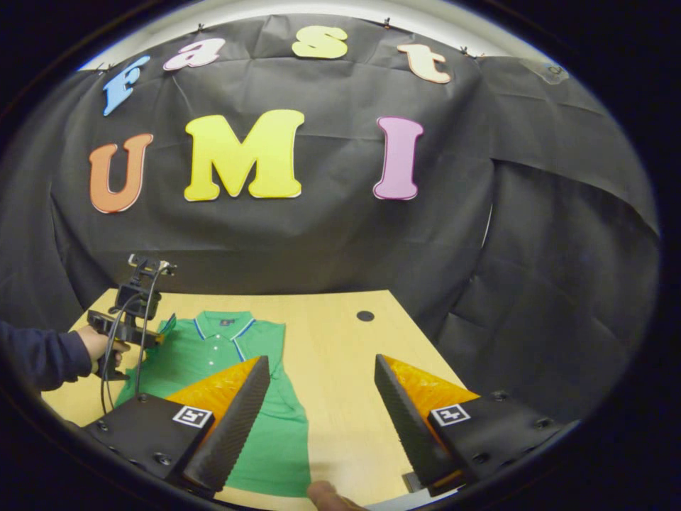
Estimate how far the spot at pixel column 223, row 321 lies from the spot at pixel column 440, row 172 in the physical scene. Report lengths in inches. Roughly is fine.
Close to 34 inches.

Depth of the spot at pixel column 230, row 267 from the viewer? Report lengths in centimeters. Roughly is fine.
Approximately 66 centimeters.

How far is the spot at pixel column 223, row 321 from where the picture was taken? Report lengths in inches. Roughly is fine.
Its depth is about 22 inches.

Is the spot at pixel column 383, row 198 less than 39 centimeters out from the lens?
No

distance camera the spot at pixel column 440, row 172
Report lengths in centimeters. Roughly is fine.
Approximately 69 centimeters.

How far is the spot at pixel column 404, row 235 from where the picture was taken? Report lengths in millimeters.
Depth: 751 millimeters.

